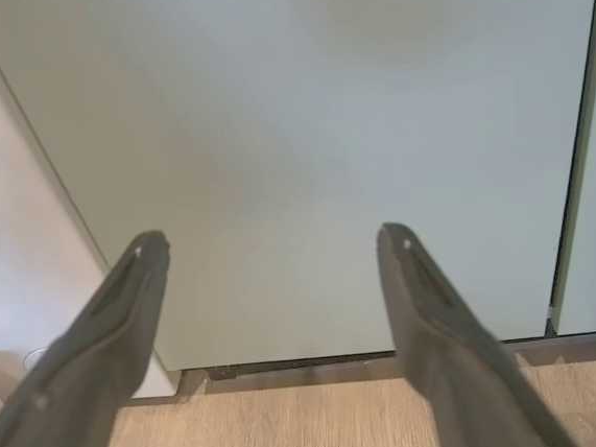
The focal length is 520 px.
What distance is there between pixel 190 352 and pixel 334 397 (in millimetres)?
185

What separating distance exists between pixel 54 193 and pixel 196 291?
16.2cm

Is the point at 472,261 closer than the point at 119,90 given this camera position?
No

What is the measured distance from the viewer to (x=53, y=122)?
377 mm

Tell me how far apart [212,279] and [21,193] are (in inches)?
7.33

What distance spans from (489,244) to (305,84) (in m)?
0.229

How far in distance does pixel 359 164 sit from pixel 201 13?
0.167 meters

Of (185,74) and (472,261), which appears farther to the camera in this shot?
(472,261)

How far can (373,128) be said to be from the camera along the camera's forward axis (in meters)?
0.384

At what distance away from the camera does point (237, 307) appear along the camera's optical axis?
1.686 feet

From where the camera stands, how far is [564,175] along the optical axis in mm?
417

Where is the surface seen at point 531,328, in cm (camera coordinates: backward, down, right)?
(-53.8, 10.8, 23.9)

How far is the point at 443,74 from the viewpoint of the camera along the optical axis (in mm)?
357

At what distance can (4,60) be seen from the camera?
343 millimetres

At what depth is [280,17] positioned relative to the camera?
0.328 metres

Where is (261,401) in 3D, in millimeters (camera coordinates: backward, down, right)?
(-636, 218, -45)

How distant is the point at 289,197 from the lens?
426mm

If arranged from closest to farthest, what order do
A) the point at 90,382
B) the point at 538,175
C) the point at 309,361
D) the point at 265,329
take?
1. the point at 90,382
2. the point at 538,175
3. the point at 265,329
4. the point at 309,361

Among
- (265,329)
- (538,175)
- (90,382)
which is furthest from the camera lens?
(265,329)

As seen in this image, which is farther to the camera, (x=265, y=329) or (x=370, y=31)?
(x=265, y=329)

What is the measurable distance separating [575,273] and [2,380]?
64.7 cm

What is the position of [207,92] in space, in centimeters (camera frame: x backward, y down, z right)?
(-36.2, -9.5, -6.7)

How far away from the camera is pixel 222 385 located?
2.167ft
